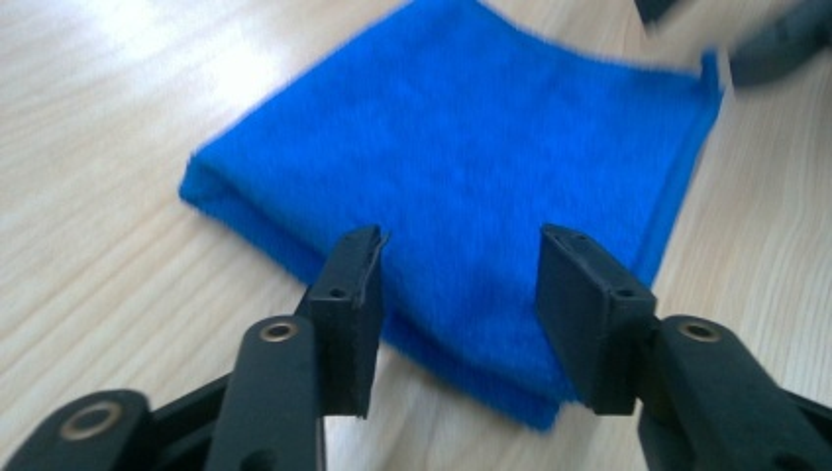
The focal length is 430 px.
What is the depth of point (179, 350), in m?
0.130
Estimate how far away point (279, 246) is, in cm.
14.4
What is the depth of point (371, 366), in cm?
8.3
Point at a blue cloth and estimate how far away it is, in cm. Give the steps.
Pixel: (460, 134)
Edge pixels: (334, 53), (655, 271)
Span in pixels = sqrt((655 - 334)^2 + (271 - 53)^2) = 388 px
Physical span ≈ 14.2 cm
Depth = focal length * physical span / span in pixels = 430 * 14.2 / 388 = 15.7 cm
